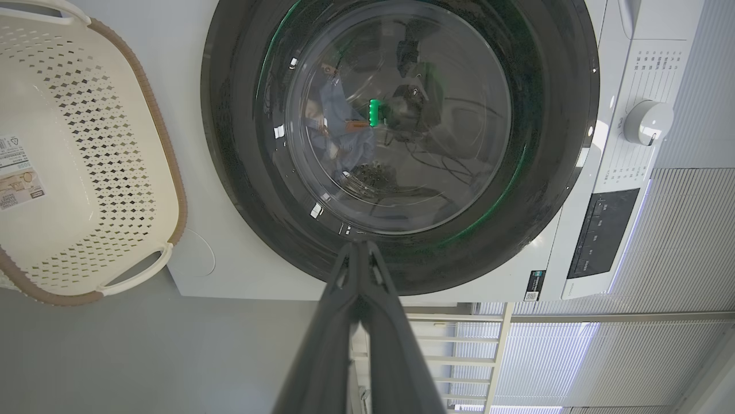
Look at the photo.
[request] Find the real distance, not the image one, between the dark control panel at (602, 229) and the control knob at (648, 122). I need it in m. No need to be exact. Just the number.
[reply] 0.16
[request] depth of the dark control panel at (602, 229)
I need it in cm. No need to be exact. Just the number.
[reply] 39
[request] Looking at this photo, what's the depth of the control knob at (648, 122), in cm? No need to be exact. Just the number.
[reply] 32
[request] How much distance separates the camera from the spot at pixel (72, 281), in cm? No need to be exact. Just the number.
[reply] 29
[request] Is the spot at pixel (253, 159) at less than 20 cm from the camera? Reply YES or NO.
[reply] NO.
